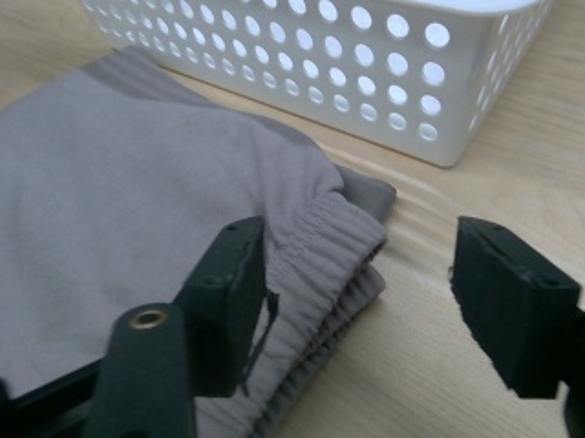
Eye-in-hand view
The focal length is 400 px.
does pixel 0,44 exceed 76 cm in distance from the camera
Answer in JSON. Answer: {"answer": false}
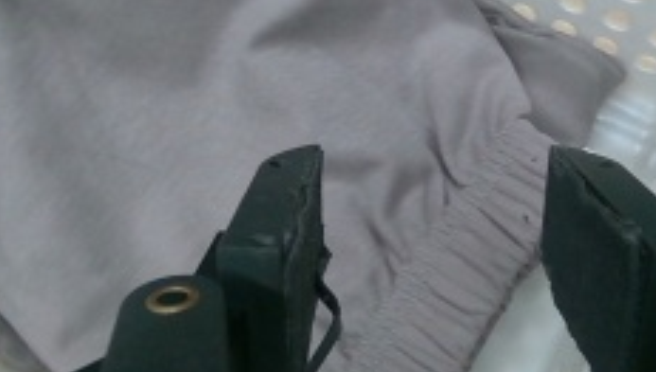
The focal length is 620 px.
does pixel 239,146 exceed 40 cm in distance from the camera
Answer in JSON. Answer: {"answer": false}
